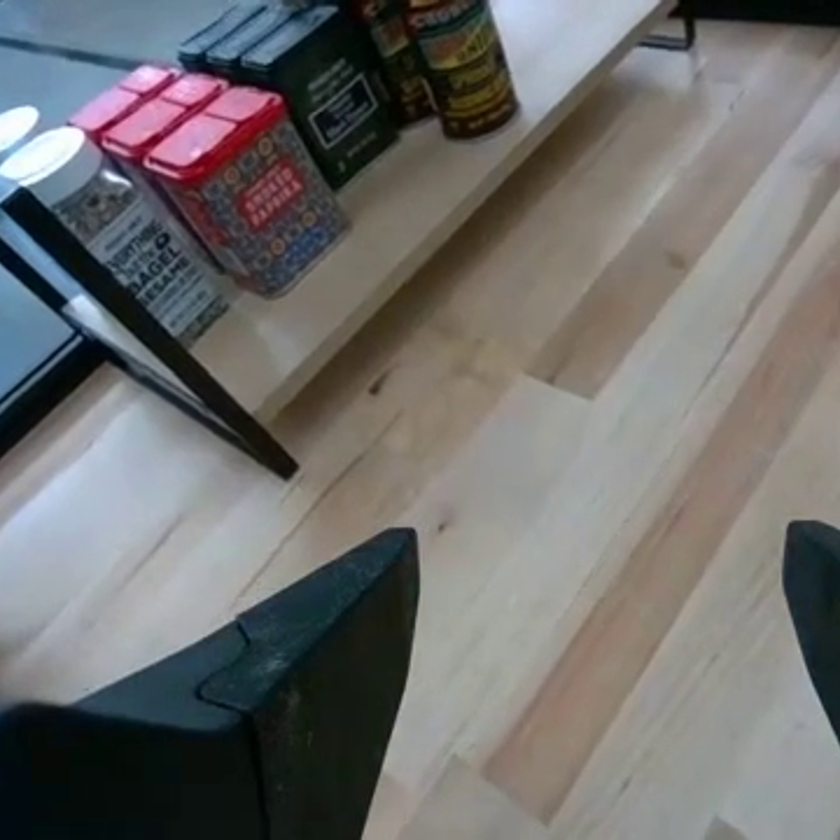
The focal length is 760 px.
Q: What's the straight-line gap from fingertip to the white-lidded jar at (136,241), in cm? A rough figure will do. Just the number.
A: 33
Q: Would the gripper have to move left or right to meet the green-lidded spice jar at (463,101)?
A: left
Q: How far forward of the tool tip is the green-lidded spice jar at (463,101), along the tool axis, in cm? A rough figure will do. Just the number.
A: 36
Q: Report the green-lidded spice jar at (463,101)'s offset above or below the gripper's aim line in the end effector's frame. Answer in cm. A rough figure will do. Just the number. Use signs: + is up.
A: 8
